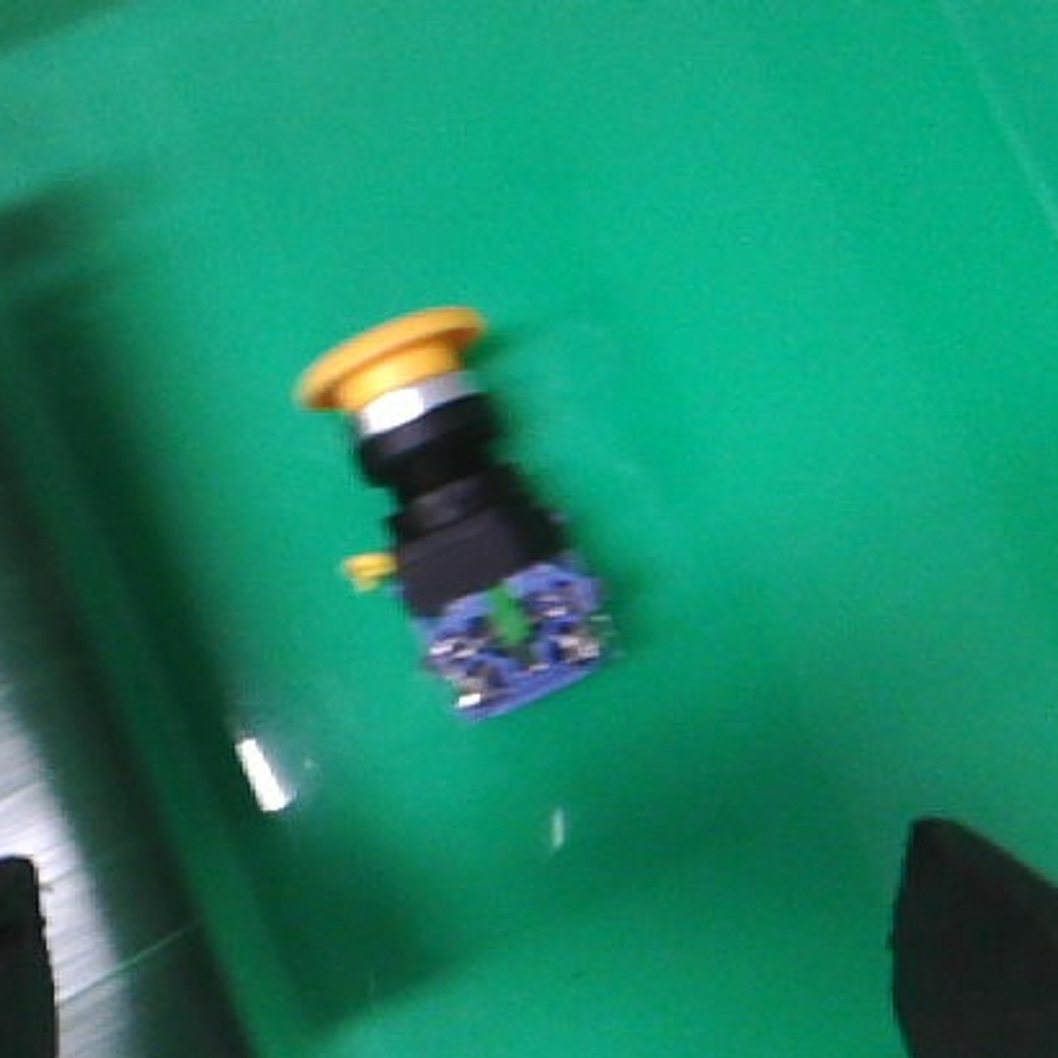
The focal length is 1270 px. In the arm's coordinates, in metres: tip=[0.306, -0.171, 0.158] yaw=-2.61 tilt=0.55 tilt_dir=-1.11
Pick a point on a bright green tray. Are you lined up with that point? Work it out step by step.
Bright green tray: at (888, 367)
Where the gripper would land: (458, 879)
Gap right in the image ≈ 0.096 m
Gap up in the image ≈ 0.107 m
Image right, in the arm's axes = (cos(yaw), sin(yaw)) = (cos(-2.61), sin(-2.61)) = (-0.862, -0.507)
Image up, in the arm's axes = (-sin(yaw), cos(yaw)) = (0.507, -0.862)
Move = gap right × image right + gap up × image up = 0.096 × (-0.862, -0.507) + 0.107 × (0.507, -0.862) = (-0.029, -0.141) m
Goal = tip + move = (0.306, -0.171) + (-0.029, -0.141) = (0.277, -0.312) m
Distance to move = √((-0.029)² + (-0.141)²) = 0.144 m
Lined up (within 0.02 m)? 0.144 ≥ 0.02, so no
